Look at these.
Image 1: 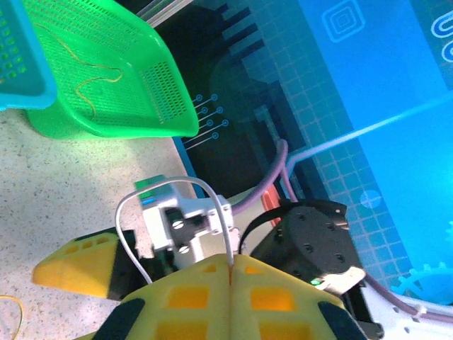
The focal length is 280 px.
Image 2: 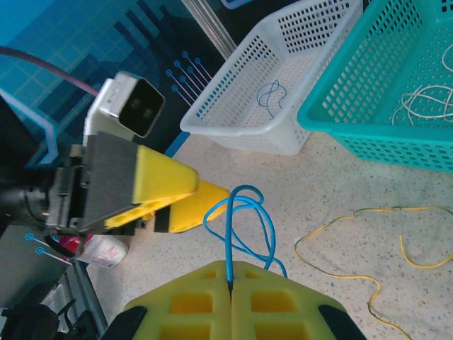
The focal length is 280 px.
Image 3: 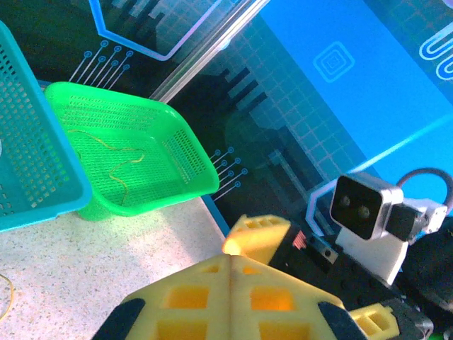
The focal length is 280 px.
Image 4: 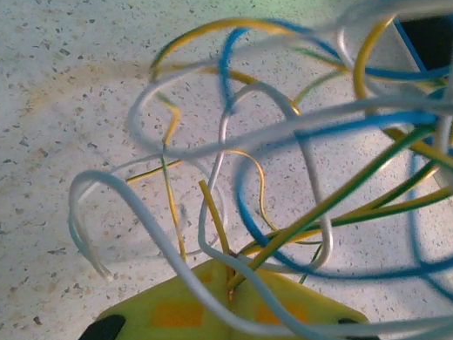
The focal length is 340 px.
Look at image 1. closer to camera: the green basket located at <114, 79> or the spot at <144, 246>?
spot at <144, 246>
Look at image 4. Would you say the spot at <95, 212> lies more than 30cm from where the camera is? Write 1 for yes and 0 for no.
0
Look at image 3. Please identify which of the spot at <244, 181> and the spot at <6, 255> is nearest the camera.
spot at <6, 255>
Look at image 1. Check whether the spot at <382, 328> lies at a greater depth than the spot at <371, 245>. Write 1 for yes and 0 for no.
0
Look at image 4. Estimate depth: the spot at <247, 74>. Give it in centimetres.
25
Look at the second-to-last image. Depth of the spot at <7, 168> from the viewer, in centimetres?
40
